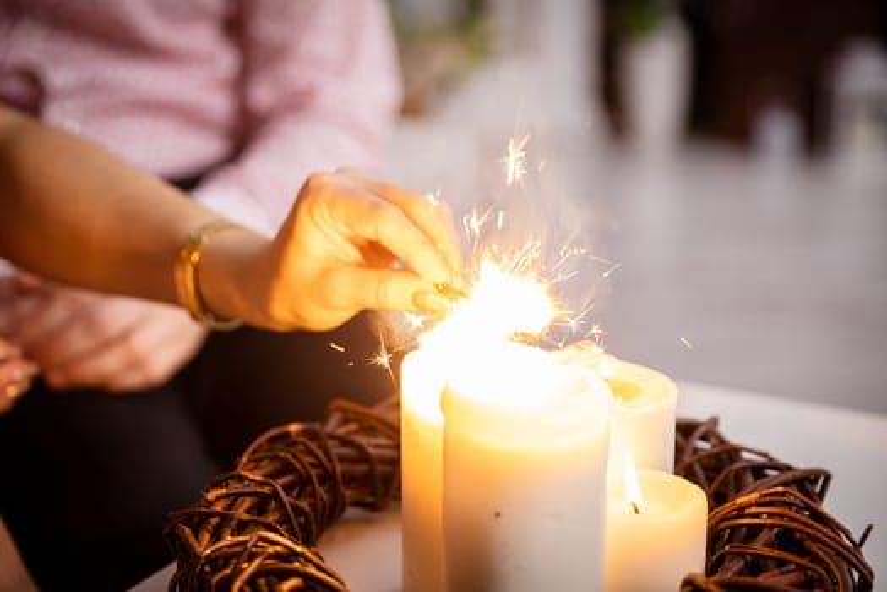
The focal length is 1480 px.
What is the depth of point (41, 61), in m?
1.026
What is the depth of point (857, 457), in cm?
84.6
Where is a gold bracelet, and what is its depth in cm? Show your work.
Position in the image: (191, 278)
Edge pixels: (195, 230), (203, 325)
Apparent size = √((203 − 195)² + (325 − 230)²) = 95 px
Real size ≈ 5.5 cm
Distance = focal length × real size / apparent size = 1480 × 5.5 / 95 = 85.7 cm
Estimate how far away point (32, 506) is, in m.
0.915
